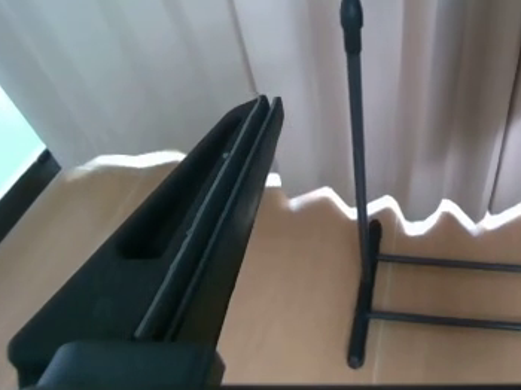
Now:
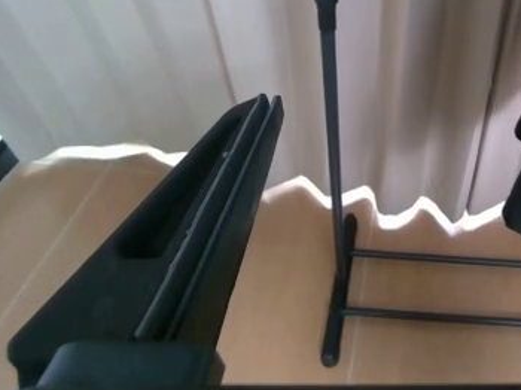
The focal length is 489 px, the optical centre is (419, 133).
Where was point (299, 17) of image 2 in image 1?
[325, 33]
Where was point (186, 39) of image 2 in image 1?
[218, 54]
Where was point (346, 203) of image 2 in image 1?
[371, 211]
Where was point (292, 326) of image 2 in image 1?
[319, 329]
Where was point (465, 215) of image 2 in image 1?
[486, 221]
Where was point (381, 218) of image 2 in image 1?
[406, 224]
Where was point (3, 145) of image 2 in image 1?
[48, 153]
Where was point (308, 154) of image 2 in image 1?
[334, 161]
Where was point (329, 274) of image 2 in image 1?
[354, 279]
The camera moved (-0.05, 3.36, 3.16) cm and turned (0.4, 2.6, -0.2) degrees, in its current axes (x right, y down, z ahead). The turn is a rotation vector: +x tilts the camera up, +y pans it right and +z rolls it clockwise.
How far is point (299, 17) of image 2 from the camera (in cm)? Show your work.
In image 1: (325, 33)
Lens distortion: small
Without the rotation = (325, 33) rotated by (-0.4, -2.6, 0.2) degrees = (302, 35)
Disparity in y = 35 - 17 = 18 px
Pixels from centre = 35 - 133 = -98 px
Depth = (focal length × move down - pixels from centre × move ahead) / disparity = (489 × 3.36 - (-98) × 3.16) / 18 = (1643.04 - (-309.68)) / 18 = 1952.72 / 18 = 108.5 cm
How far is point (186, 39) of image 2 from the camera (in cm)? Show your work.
In image 1: (218, 54)
Lens distortion: small
Without the rotation = (218, 54) rotated by (-0.4, -2.6, 0.2) degrees = (192, 55)
Disparity in y = 55 - 39 = 16 px
Pixels from centre = 55 - 133 = -78 px
Depth = (focal length × move down - pixels from centre × move ahead) / disparity = (489 × 3.36 - (-78) × 3.16) / 16 = (1643.04 - (-246.48)) / 16 = 1889.52 / 16 = 118.1 cm
